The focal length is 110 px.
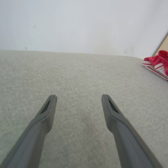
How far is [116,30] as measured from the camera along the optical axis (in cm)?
57.8

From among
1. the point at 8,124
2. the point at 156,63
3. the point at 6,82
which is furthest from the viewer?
the point at 156,63

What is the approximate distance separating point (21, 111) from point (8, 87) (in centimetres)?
3.5

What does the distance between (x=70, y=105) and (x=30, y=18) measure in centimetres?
38.4

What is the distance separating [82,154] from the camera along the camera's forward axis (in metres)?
0.082

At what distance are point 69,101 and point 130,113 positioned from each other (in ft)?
0.236

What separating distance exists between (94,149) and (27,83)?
9.4cm

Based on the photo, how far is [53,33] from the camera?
0.428 m

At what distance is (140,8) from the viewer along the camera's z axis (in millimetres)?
568

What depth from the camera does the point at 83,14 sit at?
17.43 inches

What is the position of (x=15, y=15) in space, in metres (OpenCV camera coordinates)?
(-0.216, -0.218, 0.333)

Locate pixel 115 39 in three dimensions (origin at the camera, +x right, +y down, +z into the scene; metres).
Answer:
(0.166, -0.240, 0.609)

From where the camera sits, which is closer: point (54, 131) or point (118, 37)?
point (54, 131)

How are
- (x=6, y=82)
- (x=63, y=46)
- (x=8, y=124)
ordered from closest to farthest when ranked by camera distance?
(x=8, y=124), (x=6, y=82), (x=63, y=46)

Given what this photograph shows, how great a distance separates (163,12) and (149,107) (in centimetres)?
78.2

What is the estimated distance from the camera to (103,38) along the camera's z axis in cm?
56.5

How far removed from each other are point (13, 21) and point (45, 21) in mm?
106

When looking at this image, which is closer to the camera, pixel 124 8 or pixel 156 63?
pixel 156 63

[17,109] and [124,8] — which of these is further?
[124,8]

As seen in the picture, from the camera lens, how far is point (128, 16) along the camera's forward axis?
56.1cm

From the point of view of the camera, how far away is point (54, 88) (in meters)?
0.130

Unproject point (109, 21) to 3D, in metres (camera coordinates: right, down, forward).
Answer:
(0.116, -0.292, 0.523)

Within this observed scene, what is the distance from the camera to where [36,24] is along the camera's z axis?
382mm
